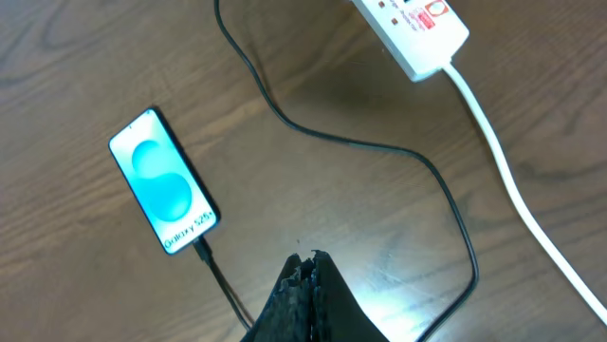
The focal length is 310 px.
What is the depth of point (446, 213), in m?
0.30
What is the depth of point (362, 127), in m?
0.32
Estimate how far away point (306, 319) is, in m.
0.06
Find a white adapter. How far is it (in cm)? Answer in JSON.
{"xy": [420, 28], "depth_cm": 28.8}
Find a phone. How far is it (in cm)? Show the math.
Pixel: (177, 205)
Endpoints: (131, 124), (195, 238)
Apparent size = sqrt((195 - 131)^2 + (238 - 124)^2) = 131 px
Physical size ≈ 15.5 cm
Depth = focal length * physical size / apparent size = 310 * 15.5 / 131 = 36.7 cm
